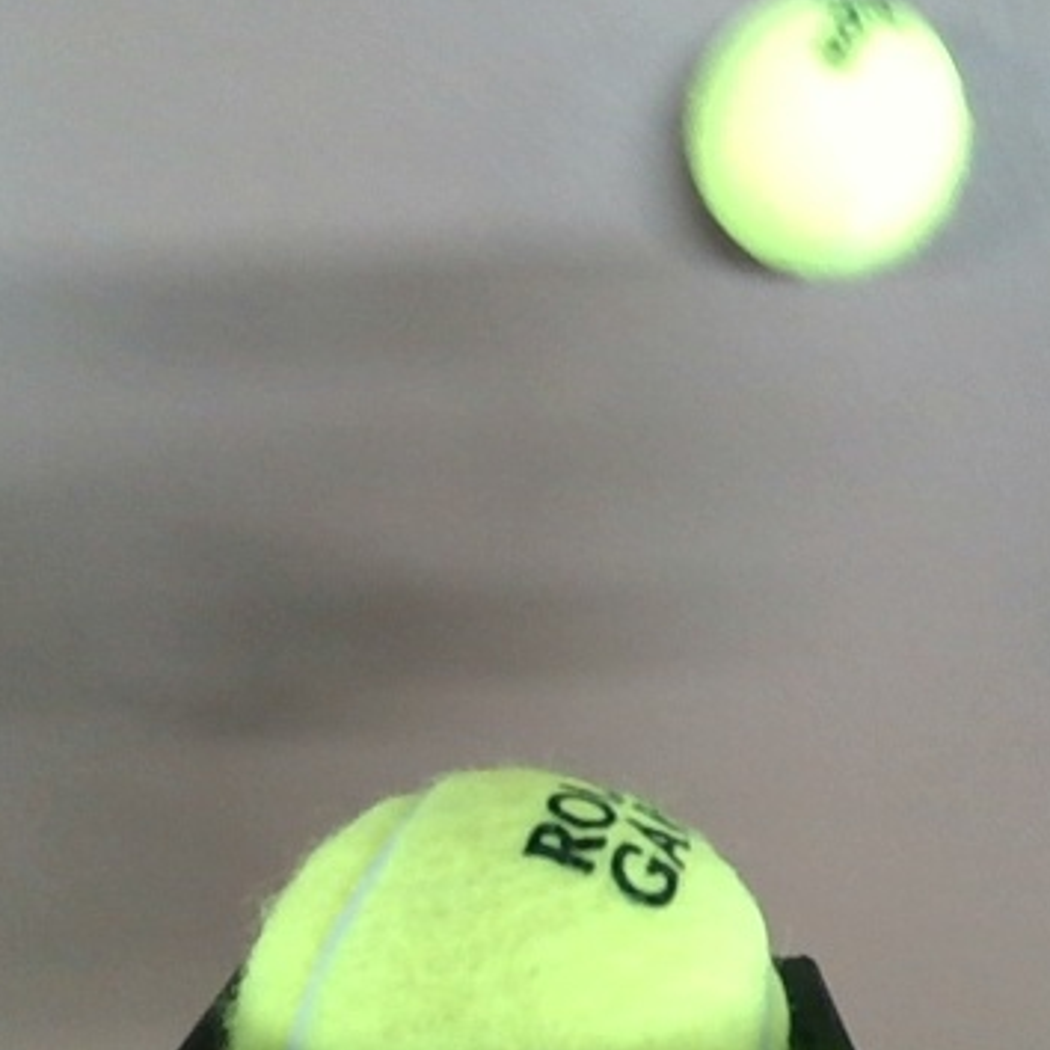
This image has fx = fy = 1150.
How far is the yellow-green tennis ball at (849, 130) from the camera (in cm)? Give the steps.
Real span ≈ 6.9 cm
Opposite edges: (686, 130), (971, 130)
Apparent span = 971 - 686 = 285 px
Distance from the camera = focal length · real span / apparent span = 1150 · 6.9 / 285 = 27.8 cm
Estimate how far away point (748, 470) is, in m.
0.350
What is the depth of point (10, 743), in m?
0.389
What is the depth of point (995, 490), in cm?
35.0
